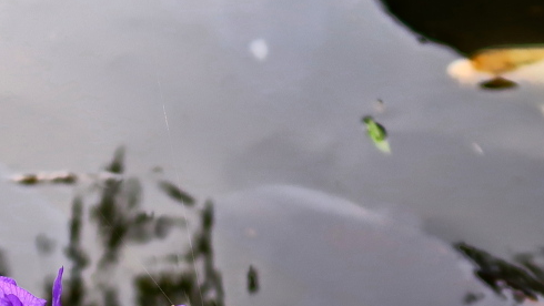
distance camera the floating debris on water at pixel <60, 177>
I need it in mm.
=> 877
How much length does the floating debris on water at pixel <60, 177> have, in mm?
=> 97
